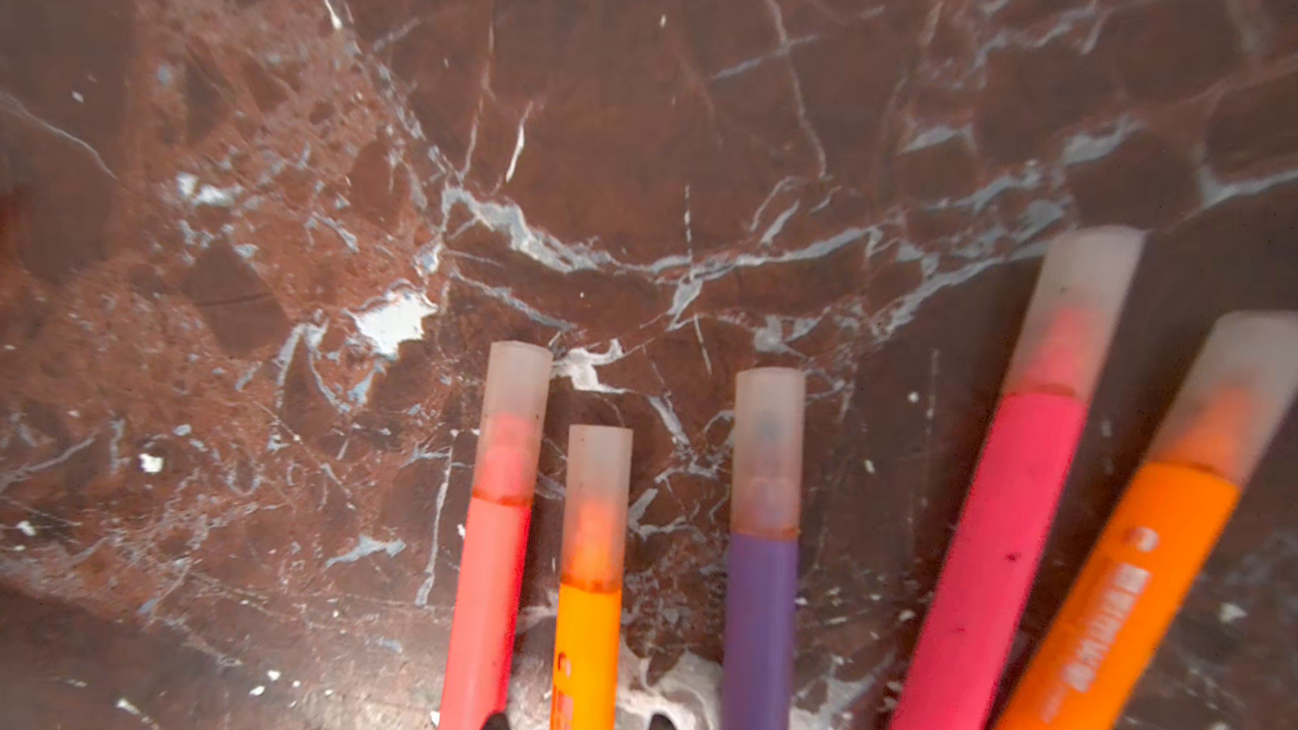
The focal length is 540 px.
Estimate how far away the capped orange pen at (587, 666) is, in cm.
12.7
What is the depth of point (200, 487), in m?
0.147
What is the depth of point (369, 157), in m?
0.144
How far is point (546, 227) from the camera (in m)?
0.139
